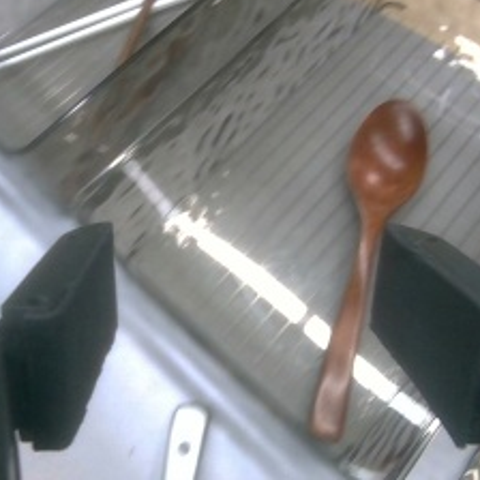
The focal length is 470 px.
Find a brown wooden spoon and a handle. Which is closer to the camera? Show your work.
Brown wooden spoon: pixel (388, 153), depth ≈ 25.0 cm
Handle: pixel (335, 382), depth ≈ 21.8 cm
Comparison: 21.8 < 25.0
Answer: handle
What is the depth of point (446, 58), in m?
0.29
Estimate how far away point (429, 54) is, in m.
0.29
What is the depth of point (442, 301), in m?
0.08
